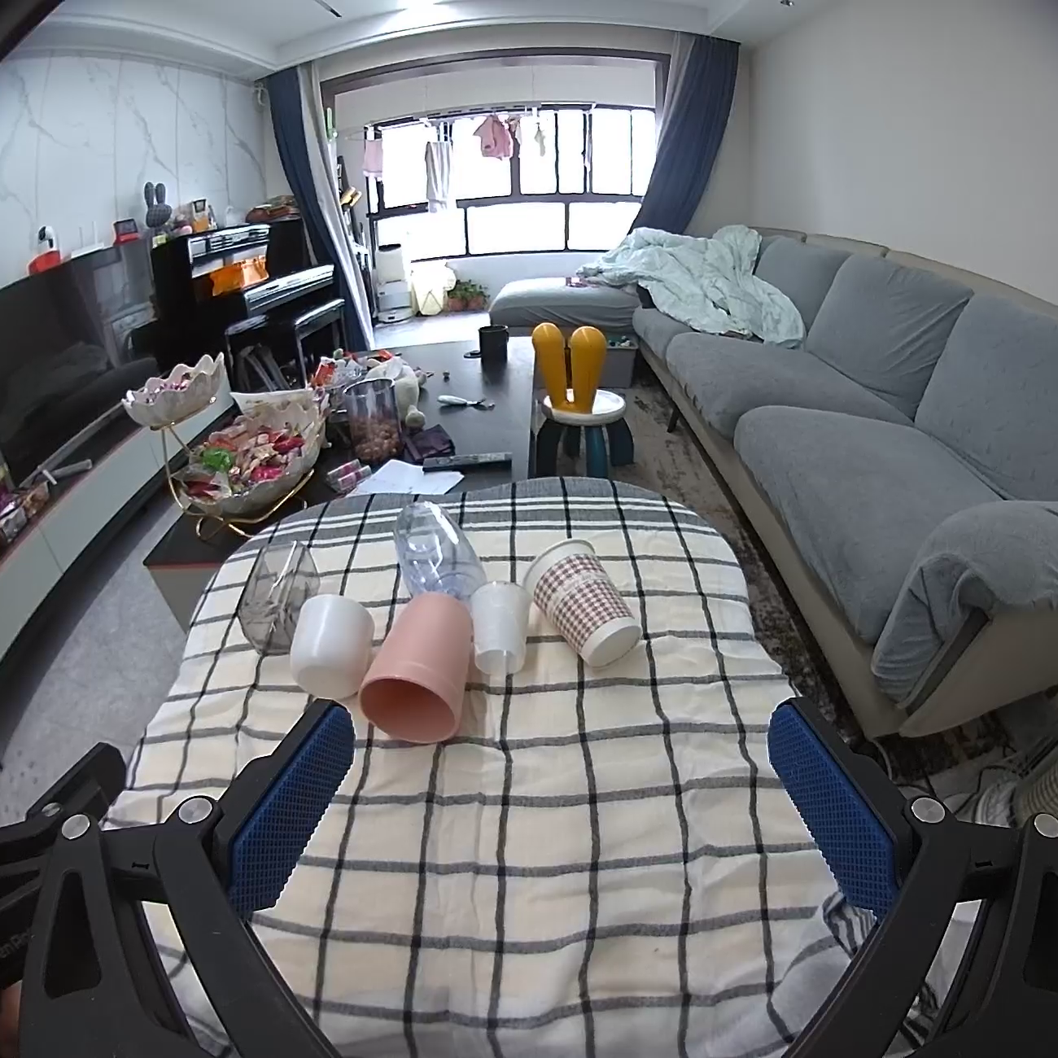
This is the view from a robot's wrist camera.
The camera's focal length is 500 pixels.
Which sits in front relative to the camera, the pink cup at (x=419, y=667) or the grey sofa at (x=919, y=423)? Pretty sure it's the pink cup.
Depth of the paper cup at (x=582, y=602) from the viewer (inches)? Looks like 15.4 inches.
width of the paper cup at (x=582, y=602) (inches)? About 2.3 inches.
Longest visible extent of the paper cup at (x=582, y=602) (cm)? About 10.6 centimetres.
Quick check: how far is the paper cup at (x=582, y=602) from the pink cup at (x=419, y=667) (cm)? Estimated: 13.7 centimetres.
